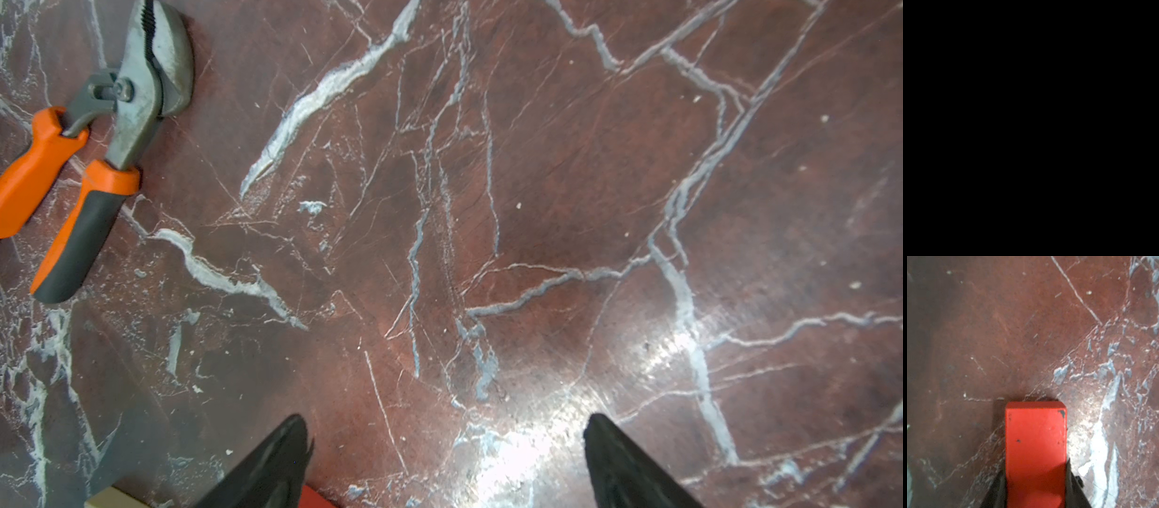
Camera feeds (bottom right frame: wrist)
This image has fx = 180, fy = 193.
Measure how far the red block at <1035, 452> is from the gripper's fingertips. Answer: 0.9 inches, roughly.
